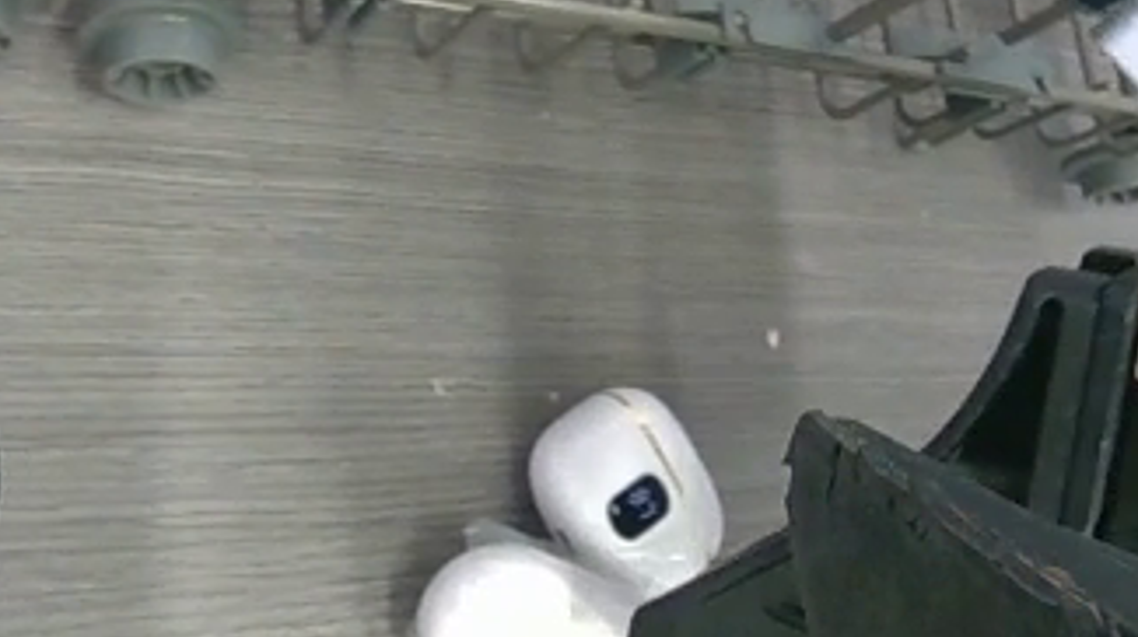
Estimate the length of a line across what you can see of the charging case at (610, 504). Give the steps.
Physical size ≈ 4.1 cm
Endpoints: (556, 534), (697, 457)
Apparent size = √((697 − 556)² + (534 − 457)²) = 161 px
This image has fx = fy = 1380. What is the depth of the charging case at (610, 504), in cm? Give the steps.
Depth = focal length × physical size ÷ apparent size = 1380 × 4.1 ÷ 161 = 35.1 cm
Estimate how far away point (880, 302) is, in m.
0.425
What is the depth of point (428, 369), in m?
0.347
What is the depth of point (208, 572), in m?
0.310
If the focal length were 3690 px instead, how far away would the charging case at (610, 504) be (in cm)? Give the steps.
Depth = focal length × physical size ÷ apparent size = 3690 × 4.1 ÷ 161 = 94.0 cm
